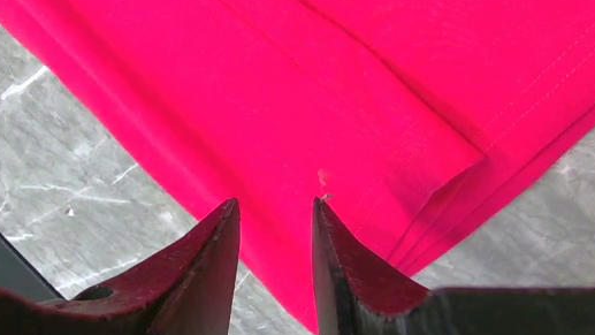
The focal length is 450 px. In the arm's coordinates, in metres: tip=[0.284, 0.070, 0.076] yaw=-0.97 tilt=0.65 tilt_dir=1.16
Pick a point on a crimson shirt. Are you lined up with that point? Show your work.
Crimson shirt: at (315, 32)
Spot straight below the gripper: (332, 153)
Error right in the picture ≈ -0.008 m
Error up in the picture ≈ 0.053 m
Picture right, in the arm's axes = (cos(yaw), sin(yaw)) = (cos(-0.97), sin(-0.97)) = (0.565, -0.825)
Picture up, in the arm's axes = (-sin(yaw), cos(yaw)) = (0.825, 0.565)
Move = error right × picture right + error up × picture up = -0.008 × (0.565, -0.825) + 0.053 × (0.825, 0.565) = (0.039, 0.037) m
Target = tip + move = (0.284, 0.070) + (0.039, 0.037) = (0.323, 0.107) m
Length of the move = √(0.039² + 0.037²) = 0.054 m
Lined up (within 0.02 m)? 0.054 ≥ 0.02, so no
